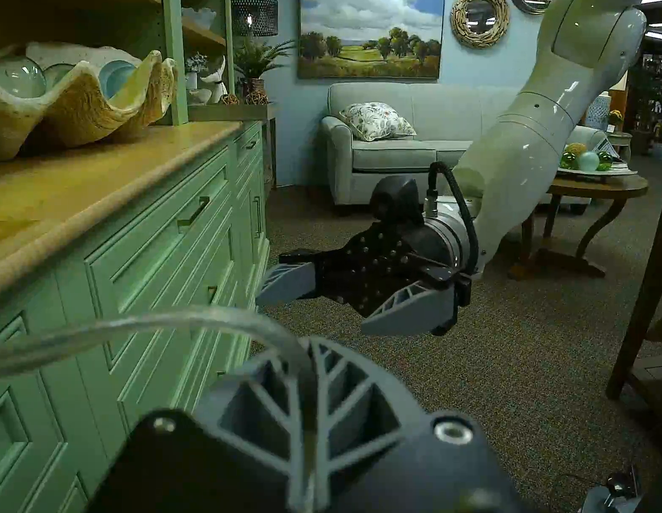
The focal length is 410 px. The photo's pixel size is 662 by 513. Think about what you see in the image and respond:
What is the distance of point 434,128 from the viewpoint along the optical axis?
332.8 cm

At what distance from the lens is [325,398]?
0.09 metres

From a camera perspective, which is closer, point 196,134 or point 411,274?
point 411,274

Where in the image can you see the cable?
[65,339]

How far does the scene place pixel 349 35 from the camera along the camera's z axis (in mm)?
3108

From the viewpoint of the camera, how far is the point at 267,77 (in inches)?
124.41

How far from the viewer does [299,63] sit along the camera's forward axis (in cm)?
314.8

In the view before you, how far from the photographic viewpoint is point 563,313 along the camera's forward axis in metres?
1.70

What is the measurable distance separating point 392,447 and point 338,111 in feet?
11.05

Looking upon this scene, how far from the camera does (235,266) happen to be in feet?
4.12

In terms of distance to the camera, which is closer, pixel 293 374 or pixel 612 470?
pixel 293 374

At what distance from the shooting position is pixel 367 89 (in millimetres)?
3197

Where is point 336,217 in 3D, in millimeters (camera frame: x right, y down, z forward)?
(49, -263, 2813)

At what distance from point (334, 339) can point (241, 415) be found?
4.746ft

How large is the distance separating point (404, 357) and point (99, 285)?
46.39 inches

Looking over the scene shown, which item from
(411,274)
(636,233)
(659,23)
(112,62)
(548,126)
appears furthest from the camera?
(659,23)

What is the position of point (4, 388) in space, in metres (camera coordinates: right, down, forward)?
(-0.236, 0.099, 0.262)

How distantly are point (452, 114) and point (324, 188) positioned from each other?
1237 millimetres
